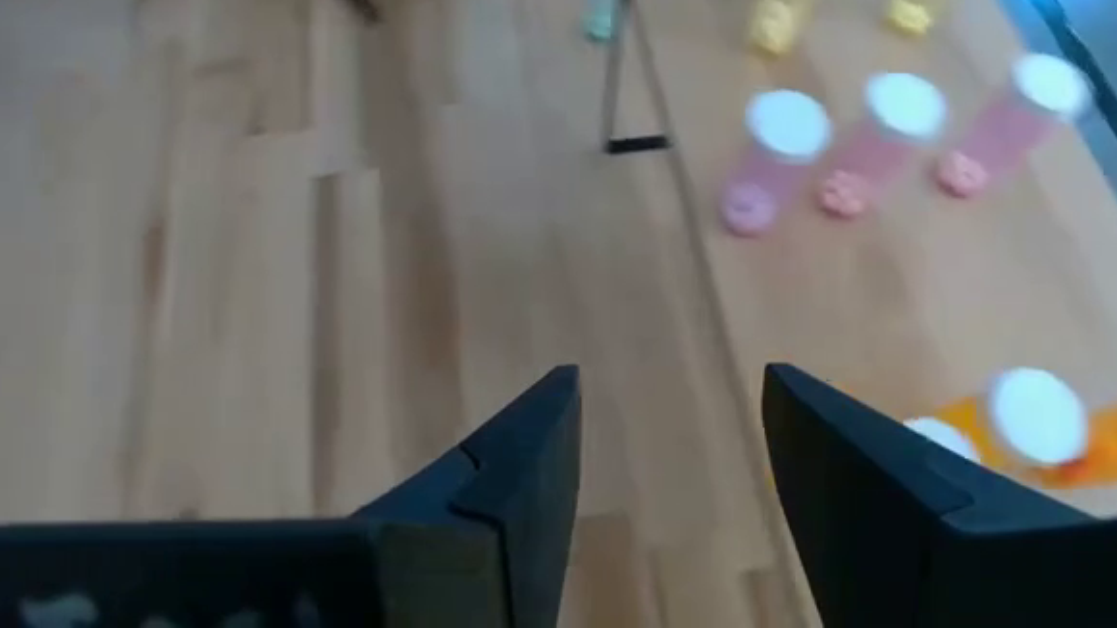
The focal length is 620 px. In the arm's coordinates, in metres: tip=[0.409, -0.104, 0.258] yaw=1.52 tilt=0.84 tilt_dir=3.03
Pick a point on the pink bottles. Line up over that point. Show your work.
Pink bottles: at (890, 118)
Going straight down, the gripper lands at: (608, 532)
Error right in the image ≈ 0.082 m
Error up in the image ≈ 0.112 m
Image right, in the arm's axes = (cos(yaw), sin(yaw)) = (cos(1.52), sin(1.52)) = (0.051, 0.999)
Image up, in the arm's axes = (-sin(yaw), cos(yaw)) = (-0.999, 0.051)
Move = error right × image right + error up × image up = 0.082 × (0.051, 0.999) + 0.112 × (-0.999, 0.051) = (-0.108, 0.088) m
New position = tip + move = (0.409, -0.104) + (-0.108, 0.088) = (0.301, -0.016) m
Distance to move = √((-0.108)² + 0.088²) = 0.139 m
Lined up to begin with (within 0.02 m)? 0.139 ≥ 0.02, so no
